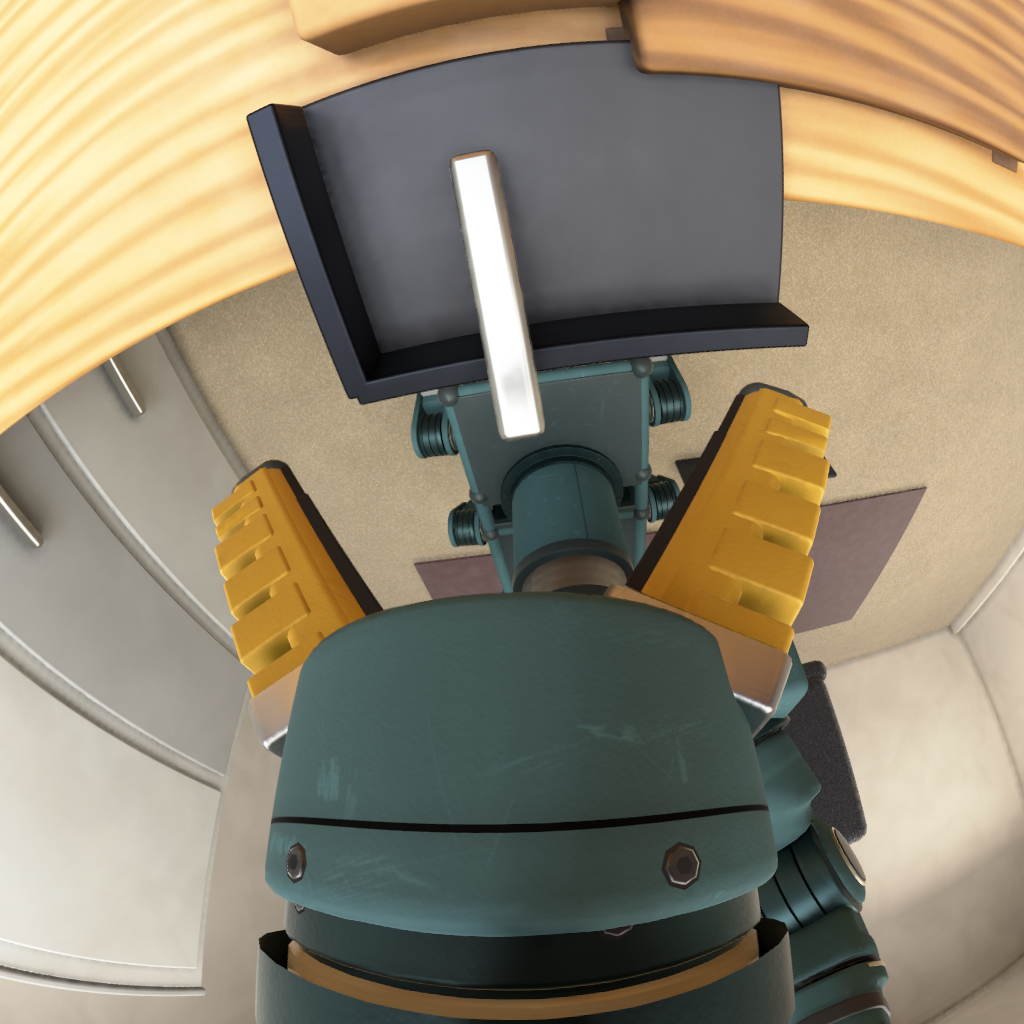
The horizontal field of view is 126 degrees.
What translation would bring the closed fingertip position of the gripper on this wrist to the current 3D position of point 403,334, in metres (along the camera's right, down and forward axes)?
(-0.061, -0.088, 0.129)

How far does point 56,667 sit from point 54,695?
0.181 ft

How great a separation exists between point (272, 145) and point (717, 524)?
0.222 m

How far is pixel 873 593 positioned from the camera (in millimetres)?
1928

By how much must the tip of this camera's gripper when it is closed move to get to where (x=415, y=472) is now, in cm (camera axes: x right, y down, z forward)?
(-28.3, -10.4, 122.7)

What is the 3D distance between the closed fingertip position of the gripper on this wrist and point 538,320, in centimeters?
15.7

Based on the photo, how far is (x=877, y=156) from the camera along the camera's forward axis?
15.8 centimetres

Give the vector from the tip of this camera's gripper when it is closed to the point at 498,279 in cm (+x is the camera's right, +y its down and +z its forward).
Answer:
(-0.6, -8.9, 6.8)

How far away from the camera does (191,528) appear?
3.359 ft

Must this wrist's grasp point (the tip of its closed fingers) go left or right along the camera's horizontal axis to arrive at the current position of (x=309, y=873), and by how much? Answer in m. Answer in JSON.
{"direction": "left", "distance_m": 0.018}

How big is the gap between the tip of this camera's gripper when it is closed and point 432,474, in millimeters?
1260

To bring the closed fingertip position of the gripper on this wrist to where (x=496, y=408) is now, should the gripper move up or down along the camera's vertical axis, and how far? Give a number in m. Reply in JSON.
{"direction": "up", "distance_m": 0.035}

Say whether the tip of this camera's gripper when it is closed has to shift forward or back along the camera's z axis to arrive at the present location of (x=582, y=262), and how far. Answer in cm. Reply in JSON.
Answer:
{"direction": "forward", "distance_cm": 10.1}

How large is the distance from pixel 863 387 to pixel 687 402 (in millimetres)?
927

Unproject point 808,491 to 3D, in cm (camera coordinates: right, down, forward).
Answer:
(5.4, -0.4, 7.3)

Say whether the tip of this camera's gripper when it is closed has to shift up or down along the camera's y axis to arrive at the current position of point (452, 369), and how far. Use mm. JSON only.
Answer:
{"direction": "up", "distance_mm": 59}

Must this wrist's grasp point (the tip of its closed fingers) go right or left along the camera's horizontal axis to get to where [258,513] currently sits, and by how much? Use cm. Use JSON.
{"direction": "left", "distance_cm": 5.7}

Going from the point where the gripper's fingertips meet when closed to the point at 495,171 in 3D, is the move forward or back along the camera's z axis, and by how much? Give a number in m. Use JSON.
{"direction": "forward", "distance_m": 0.049}

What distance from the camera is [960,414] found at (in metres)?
1.144

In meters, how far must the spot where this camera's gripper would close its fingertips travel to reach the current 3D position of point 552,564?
0.452
